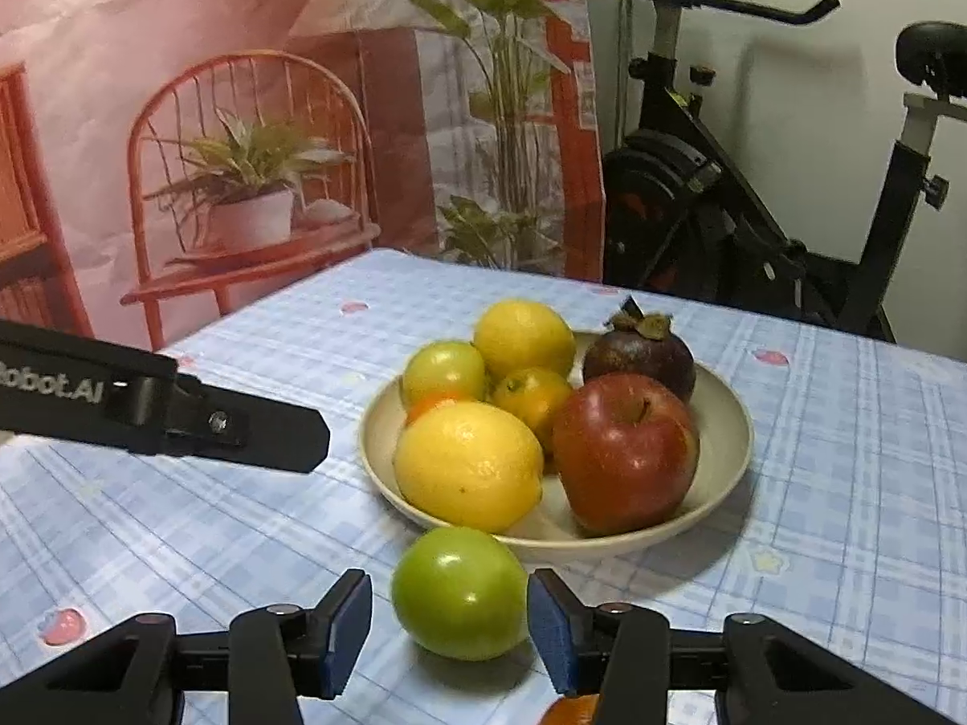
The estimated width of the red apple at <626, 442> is 57 millimetres.
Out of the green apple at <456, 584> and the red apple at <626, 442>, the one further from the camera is the red apple.
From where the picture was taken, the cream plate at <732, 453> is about 266 millimetres away.
